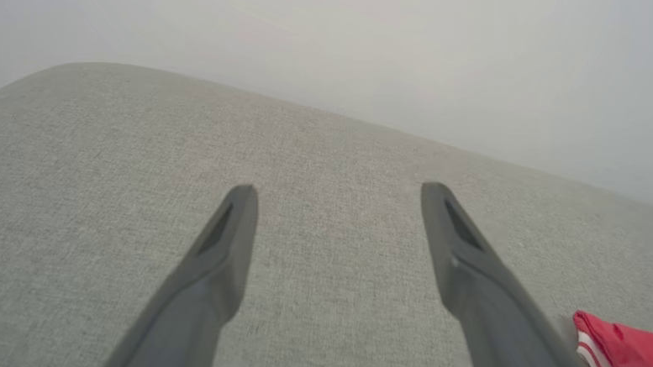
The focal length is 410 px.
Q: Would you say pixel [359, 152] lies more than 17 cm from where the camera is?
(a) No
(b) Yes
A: (b)
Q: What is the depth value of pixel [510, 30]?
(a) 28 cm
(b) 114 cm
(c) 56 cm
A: (c)
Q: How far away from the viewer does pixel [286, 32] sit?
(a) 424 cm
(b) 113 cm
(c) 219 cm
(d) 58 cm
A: (d)
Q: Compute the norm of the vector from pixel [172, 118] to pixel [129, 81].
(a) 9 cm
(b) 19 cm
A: (a)
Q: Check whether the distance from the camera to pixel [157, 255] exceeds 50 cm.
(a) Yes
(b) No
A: (b)
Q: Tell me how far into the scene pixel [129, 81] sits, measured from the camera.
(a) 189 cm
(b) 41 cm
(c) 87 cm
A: (b)
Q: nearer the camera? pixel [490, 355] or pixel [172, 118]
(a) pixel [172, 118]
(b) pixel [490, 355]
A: (b)
